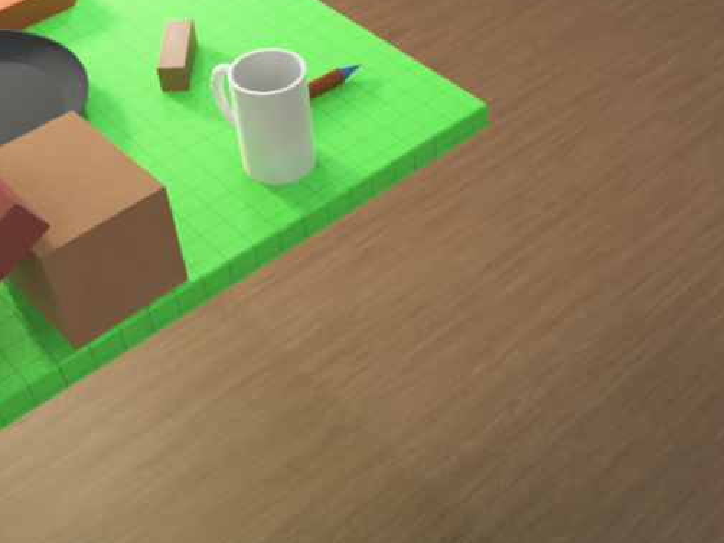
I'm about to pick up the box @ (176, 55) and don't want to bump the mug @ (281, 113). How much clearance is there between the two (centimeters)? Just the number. 8.1
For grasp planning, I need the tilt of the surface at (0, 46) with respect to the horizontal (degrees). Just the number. 32
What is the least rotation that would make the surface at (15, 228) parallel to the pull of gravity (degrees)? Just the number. 0
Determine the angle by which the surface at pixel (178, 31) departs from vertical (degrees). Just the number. 90
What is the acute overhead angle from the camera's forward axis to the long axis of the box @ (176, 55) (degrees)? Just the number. 2
